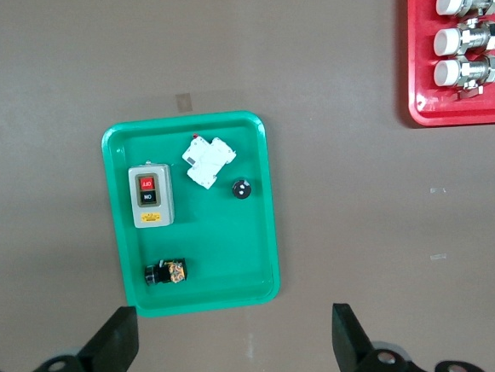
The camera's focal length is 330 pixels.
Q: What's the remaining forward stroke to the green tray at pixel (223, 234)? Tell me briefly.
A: 42 centimeters more.
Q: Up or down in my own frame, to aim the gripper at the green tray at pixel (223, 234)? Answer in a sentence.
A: Go down.
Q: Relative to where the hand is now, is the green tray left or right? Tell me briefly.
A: Confirmed: left.
